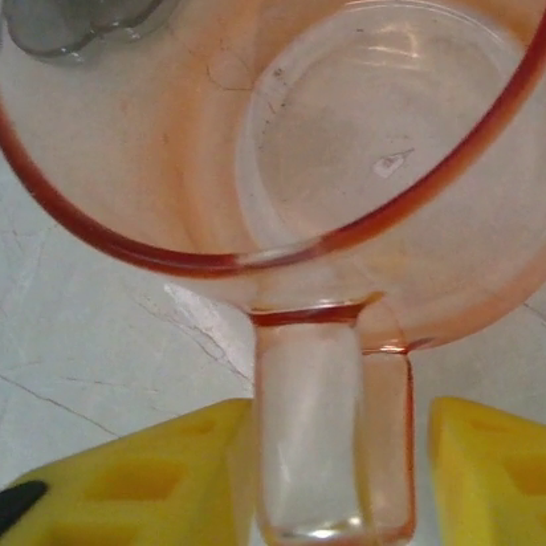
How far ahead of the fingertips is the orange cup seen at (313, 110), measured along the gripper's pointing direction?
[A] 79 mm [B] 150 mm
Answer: [A]
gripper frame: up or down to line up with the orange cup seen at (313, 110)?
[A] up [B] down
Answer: [A]
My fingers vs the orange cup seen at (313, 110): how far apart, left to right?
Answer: 7 mm to the left
